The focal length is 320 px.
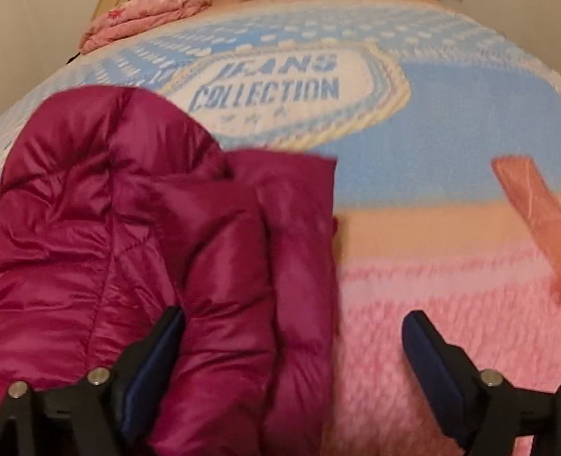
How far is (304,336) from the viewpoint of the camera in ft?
0.357

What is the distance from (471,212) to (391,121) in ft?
0.403

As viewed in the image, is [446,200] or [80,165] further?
[446,200]

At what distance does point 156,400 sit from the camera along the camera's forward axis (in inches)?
3.02

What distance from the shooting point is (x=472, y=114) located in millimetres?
256

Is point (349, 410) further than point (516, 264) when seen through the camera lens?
No

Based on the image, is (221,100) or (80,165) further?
(221,100)

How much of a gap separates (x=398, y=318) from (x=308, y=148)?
0.157 metres

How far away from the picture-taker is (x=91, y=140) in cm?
13.6

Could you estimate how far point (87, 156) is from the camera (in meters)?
0.138

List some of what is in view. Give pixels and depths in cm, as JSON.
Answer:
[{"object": "folded pink cloth", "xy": [147, 12], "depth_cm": 96.7}]

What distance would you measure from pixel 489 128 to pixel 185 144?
26.3cm

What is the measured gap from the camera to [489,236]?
16.3 cm

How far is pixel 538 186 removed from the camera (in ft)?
0.589

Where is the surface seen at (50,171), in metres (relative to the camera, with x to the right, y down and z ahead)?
(-0.127, -0.031, 0.137)

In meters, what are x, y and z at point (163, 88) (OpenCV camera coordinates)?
(-0.167, -0.198, 0.395)

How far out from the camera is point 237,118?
300 mm

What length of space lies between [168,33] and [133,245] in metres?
0.913
